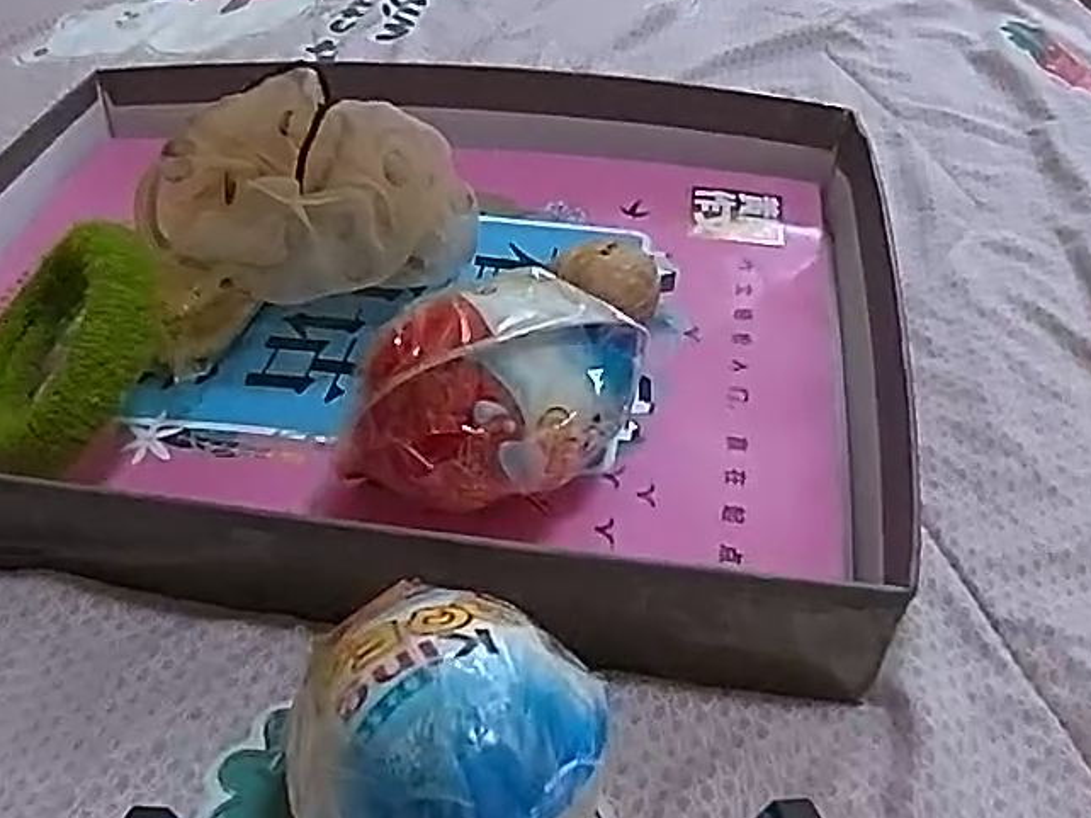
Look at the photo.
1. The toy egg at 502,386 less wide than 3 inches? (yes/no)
Yes
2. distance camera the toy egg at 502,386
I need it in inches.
8.5 inches
